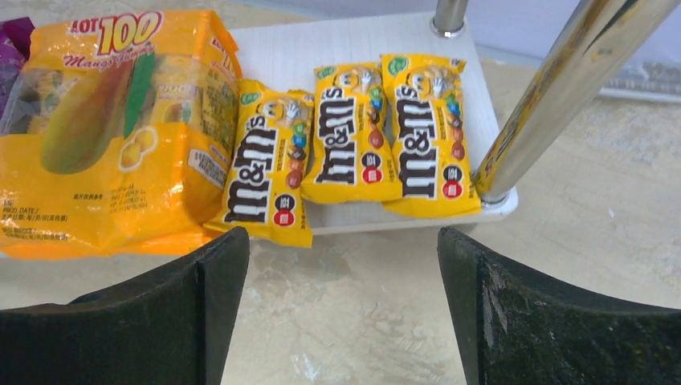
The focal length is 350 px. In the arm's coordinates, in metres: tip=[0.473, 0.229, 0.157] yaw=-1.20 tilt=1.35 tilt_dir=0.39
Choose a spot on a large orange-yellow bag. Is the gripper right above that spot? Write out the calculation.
Large orange-yellow bag: pixel (112, 128)
Where the gripper would land: (357, 296)
Offset right in the picture ~ -0.148 m
Offset up in the picture ~ 0.081 m
Picture right, in the arm's axes = (cos(yaw), sin(yaw)) = (cos(-1.20), sin(-1.20)) = (0.362, -0.932)
Picture up, in the arm's axes = (-sin(yaw), cos(yaw)) = (0.932, 0.362)
Move = offset right * picture right + offset up * picture up = -0.148 * (0.362, -0.932) + 0.081 * (0.932, 0.362) = (0.022, 0.167) m
New position = tip + move = (0.473, 0.229) + (0.022, 0.167) = (0.495, 0.396) m
Length of the move = sqrt(0.022**2 + 0.167**2) = 0.168 m
Lined up (within 0.02 m)? 0.168 >= 0.02, so no
